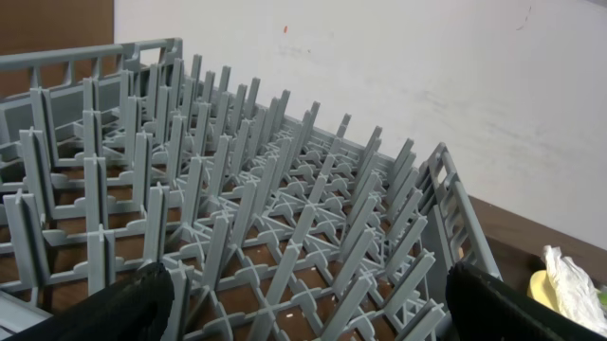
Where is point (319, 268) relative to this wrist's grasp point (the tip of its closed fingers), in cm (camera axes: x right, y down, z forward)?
(1.5, 6.6, 21.9)

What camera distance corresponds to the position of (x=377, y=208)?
1.439ft

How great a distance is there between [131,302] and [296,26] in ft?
1.835

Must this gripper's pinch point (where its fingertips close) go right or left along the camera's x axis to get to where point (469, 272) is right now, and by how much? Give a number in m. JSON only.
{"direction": "right", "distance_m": 0.046}

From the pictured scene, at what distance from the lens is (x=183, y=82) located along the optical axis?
537mm

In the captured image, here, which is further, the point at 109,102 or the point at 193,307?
the point at 109,102

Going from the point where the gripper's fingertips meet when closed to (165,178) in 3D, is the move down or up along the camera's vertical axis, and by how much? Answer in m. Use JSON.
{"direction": "up", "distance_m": 0.025}

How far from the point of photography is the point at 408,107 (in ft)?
1.854

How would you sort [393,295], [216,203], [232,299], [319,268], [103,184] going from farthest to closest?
[216,203] → [319,268] → [393,295] → [232,299] → [103,184]

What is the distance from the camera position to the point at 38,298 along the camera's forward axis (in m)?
0.214

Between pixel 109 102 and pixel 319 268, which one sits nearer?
pixel 319 268

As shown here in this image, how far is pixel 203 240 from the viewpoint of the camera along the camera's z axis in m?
0.293

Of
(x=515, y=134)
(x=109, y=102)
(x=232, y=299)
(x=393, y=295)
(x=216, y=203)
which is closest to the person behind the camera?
(x=232, y=299)

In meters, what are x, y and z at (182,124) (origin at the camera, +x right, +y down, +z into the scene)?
(-0.128, -0.048, 0.319)

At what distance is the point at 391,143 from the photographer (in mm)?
600

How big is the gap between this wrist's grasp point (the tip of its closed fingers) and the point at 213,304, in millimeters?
179

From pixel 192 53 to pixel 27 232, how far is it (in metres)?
0.510

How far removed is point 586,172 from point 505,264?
276 millimetres

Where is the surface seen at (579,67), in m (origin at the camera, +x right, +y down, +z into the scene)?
(0.435, -0.164, 0.484)

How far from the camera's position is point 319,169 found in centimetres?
47.4

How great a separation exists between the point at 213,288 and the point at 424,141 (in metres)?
0.473

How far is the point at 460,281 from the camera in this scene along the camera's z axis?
88mm

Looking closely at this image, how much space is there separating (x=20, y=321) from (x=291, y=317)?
187 millimetres

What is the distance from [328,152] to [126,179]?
31.6 centimetres

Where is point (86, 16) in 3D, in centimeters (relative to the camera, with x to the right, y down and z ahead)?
(-40.1, -28.3, 55.8)

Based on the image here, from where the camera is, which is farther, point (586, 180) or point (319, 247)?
point (586, 180)

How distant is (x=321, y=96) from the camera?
1.941 ft
